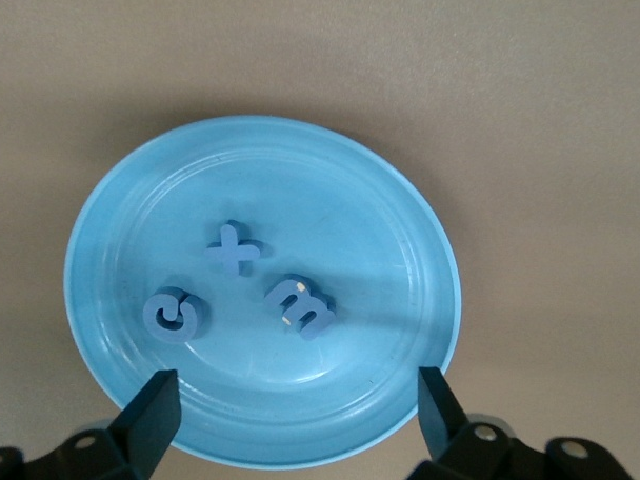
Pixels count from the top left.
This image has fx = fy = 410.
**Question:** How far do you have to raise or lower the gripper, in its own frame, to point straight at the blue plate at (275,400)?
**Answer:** down 0.050 m

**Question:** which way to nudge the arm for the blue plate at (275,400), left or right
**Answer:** left

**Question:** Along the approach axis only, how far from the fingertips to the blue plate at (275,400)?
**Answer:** about 0.071 m

